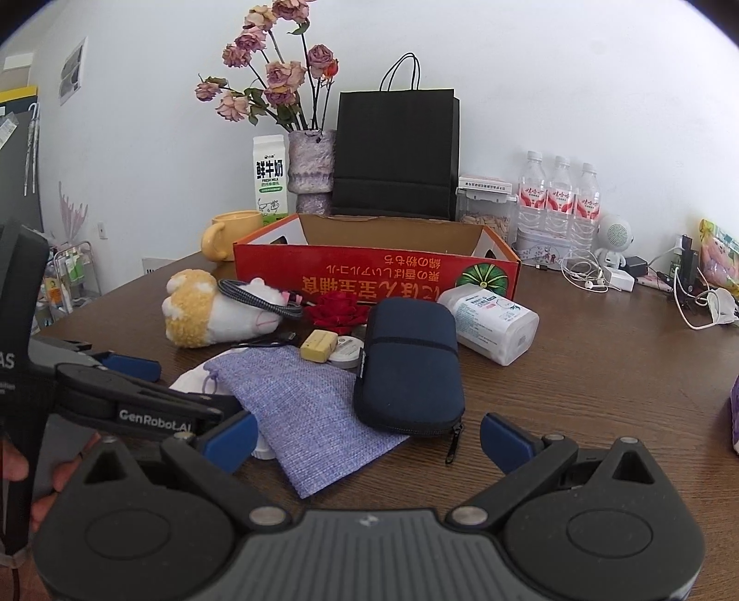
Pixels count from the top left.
(1) distance the navy zipped fabric case at (409, 365) and the lilac woven drawstring bag at (305, 398)
(Unit: mm)
Solution: 73 mm
(2) Say how far pixel (542, 216) is from pixel (143, 203). (Unit: mm)
Solution: 1368 mm
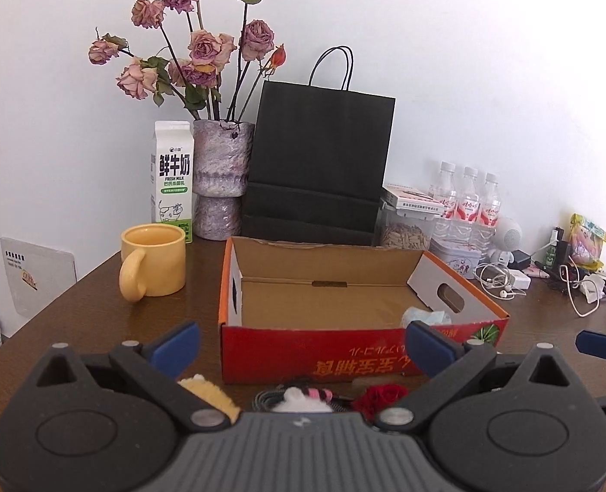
(3) distance the brown table at (89, 301) and the cardboard tray box at (360, 301)
(Unit: mm)
Solution: 392 mm
(4) Say how far pixel (317, 285) is from pixel (348, 354). (Unit: mm)
Solution: 223 mm
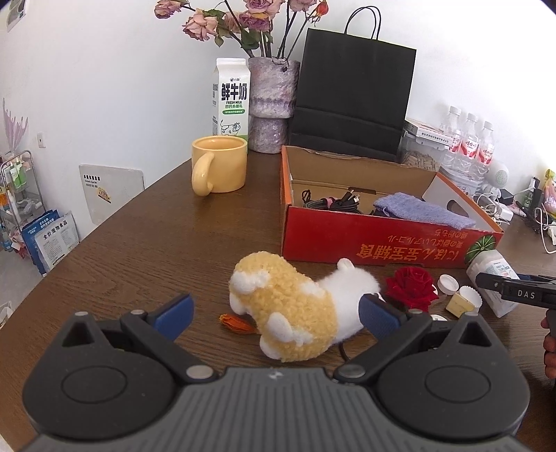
(5) distance the yellow mug at (219, 167) and the yellow block at (459, 304)
(Unit: mm)
Solution: 385 mm
(6) Say how far the purple cloth at (424, 210) is from pixel (131, 274). (Unit: mm)
Solution: 386 mm
